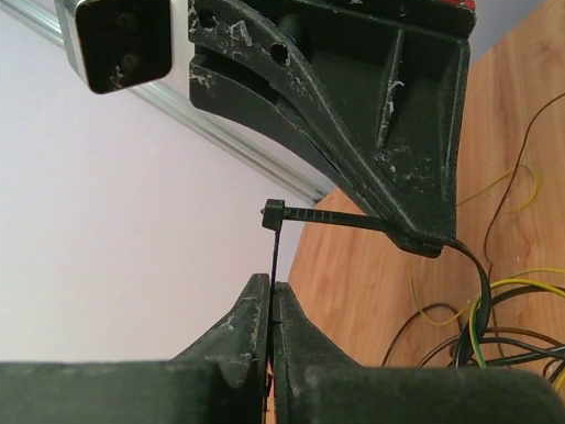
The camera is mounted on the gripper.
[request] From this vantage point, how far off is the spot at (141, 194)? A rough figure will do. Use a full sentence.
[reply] The distance between the lens and the spot at (141, 194) is 29 inches.
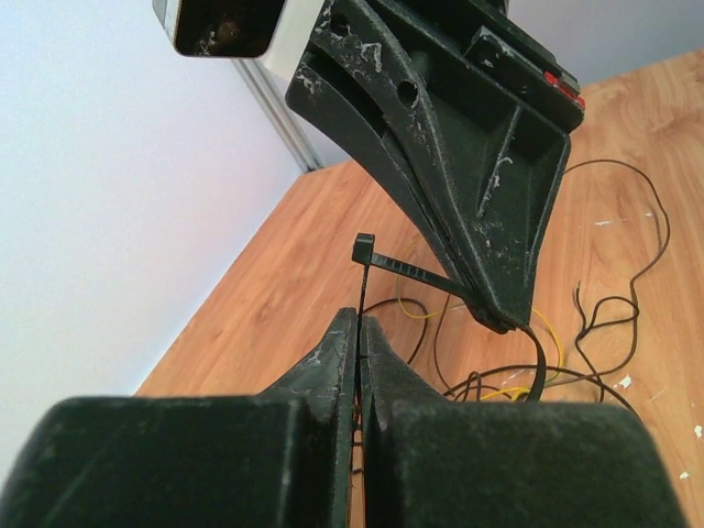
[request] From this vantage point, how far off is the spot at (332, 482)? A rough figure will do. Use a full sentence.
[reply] The distance between the lens and the spot at (332, 482) is 2 inches.
